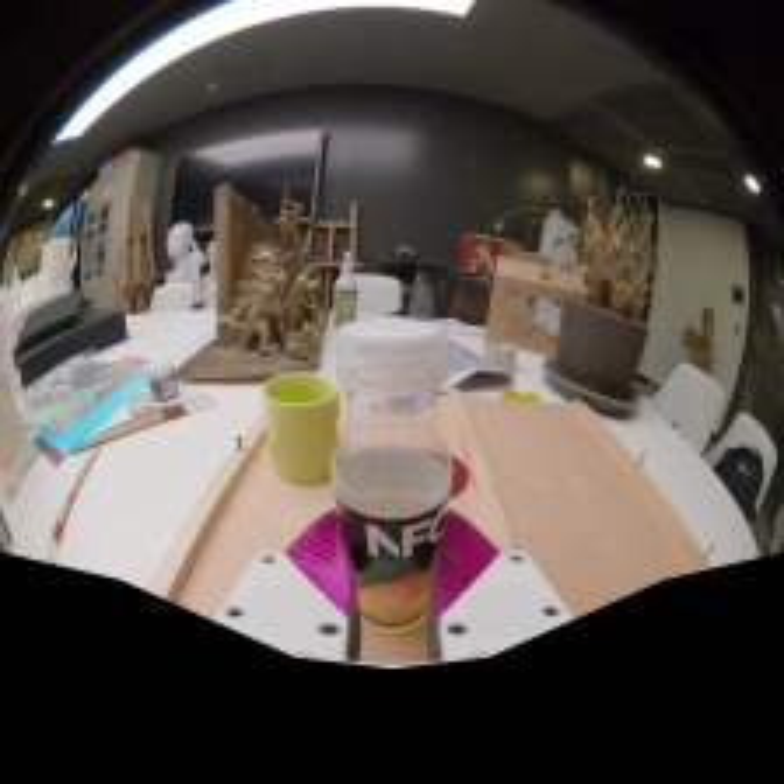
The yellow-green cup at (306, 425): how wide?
about 7 centimeters
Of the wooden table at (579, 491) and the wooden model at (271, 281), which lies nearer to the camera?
the wooden table
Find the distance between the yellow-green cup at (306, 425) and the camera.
about 27 centimeters
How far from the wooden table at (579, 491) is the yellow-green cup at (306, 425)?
about 33 centimeters
